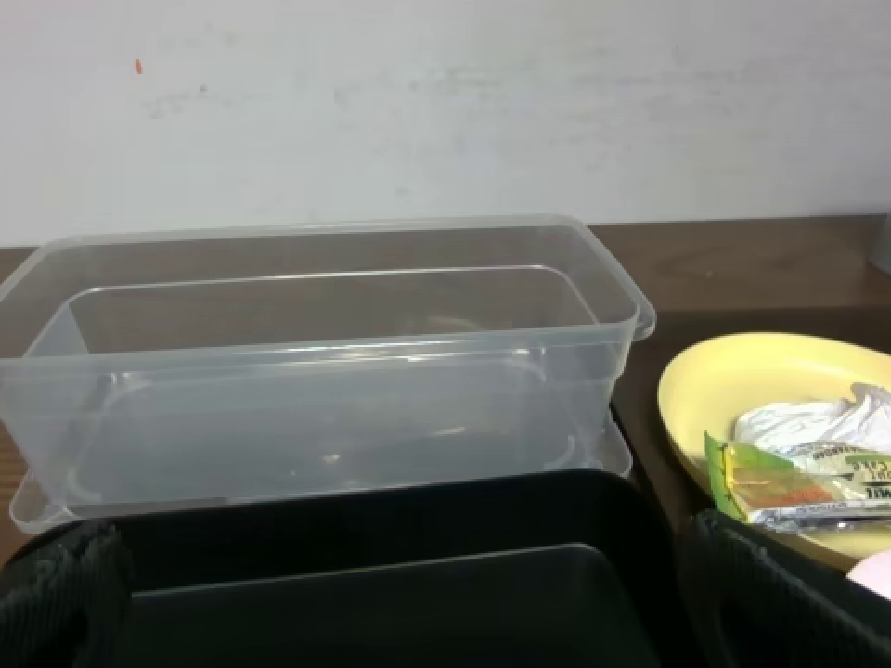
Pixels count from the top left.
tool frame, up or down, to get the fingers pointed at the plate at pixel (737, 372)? It's down in the gripper's frame.
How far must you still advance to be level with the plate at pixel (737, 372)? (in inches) 10.4 inches more.
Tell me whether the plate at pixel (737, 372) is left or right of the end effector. I'd say right.
